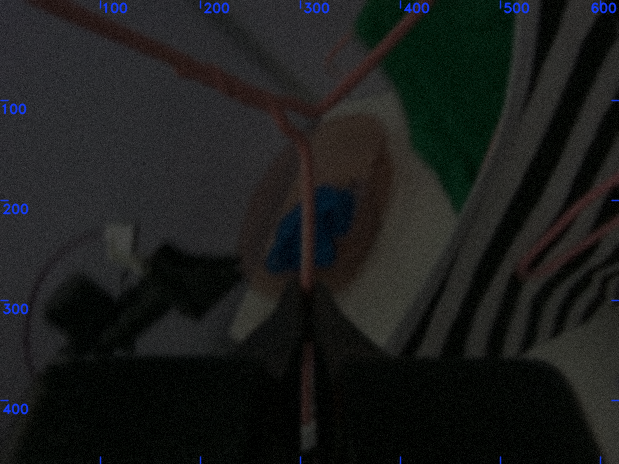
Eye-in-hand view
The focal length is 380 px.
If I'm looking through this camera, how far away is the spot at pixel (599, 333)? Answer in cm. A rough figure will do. 46
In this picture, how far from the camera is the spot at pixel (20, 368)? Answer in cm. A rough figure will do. 71
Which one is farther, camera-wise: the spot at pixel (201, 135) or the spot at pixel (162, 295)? spot at pixel (201, 135)
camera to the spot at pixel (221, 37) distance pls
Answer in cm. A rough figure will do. 93
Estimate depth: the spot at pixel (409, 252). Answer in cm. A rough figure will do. 70
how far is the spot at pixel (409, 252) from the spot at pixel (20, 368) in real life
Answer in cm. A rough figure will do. 77
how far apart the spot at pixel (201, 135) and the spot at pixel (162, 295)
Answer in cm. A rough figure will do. 54
